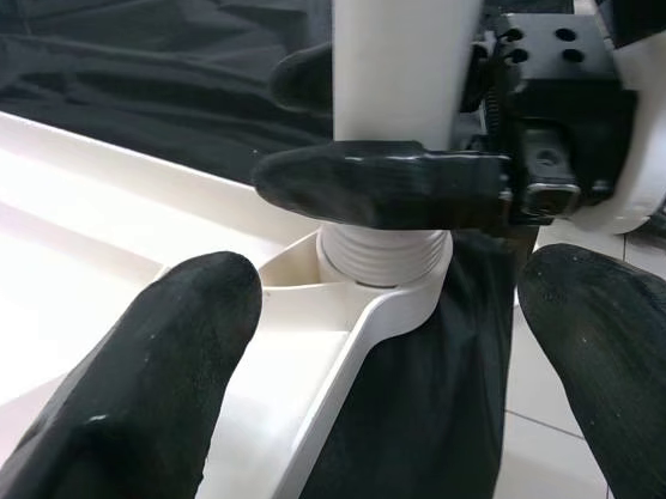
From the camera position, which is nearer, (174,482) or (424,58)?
(174,482)

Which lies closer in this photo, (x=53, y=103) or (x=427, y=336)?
(x=427, y=336)

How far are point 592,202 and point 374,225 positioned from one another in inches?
2.50

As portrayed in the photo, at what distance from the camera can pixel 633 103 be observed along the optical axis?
0.121m

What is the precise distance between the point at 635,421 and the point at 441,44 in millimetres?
95

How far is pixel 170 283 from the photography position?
0.259ft

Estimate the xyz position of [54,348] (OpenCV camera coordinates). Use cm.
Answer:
(-10.6, 3.8, 18.7)

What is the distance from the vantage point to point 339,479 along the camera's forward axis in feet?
0.512

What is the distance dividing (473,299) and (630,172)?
90mm

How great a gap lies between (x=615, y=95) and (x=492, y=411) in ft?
0.370

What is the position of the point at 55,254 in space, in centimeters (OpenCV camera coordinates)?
(-12.2, 0.2, 21.7)

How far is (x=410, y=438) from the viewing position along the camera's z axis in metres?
0.167

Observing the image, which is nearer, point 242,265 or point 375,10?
point 242,265

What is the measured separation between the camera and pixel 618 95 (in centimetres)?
12.1

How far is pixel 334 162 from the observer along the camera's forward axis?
13.1 cm

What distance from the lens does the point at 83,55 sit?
32.3 cm

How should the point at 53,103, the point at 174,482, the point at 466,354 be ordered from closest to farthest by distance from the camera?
the point at 174,482
the point at 466,354
the point at 53,103

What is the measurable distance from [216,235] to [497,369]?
129mm

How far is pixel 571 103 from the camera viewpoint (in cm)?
12.5

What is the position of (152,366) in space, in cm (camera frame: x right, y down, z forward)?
(-2.3, 1.5, 6.3)

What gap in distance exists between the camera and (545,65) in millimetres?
128

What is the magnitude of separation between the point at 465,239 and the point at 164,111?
0.630ft

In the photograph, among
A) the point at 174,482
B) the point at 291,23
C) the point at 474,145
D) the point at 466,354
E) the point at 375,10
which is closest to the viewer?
the point at 174,482
